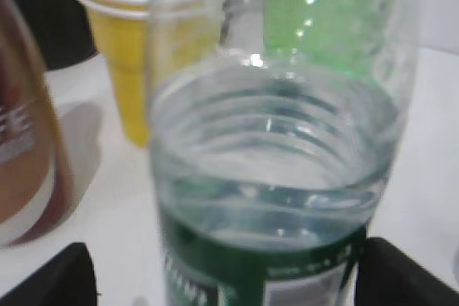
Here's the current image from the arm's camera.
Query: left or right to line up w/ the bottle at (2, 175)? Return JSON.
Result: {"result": "left"}
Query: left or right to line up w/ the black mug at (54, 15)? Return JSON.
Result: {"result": "left"}
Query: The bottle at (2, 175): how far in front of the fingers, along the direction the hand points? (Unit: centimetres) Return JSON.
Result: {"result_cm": 5.1}
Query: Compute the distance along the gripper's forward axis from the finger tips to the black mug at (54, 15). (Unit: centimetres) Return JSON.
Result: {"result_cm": 20.1}
